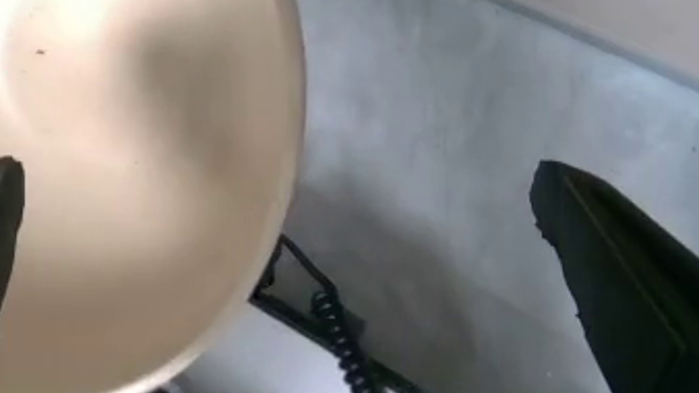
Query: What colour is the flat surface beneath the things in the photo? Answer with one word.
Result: Grey
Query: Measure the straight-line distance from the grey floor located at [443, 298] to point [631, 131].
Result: 24.1cm or so.
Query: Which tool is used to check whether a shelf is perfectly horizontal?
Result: A spirit level
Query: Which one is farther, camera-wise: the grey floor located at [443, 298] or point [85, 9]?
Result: The grey floor located at [443, 298] sits farther back.
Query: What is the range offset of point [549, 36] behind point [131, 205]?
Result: About 55.1cm.
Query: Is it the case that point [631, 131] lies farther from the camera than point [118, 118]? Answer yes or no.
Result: Yes
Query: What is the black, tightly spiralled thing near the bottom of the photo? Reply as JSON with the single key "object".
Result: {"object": "coiled cable"}
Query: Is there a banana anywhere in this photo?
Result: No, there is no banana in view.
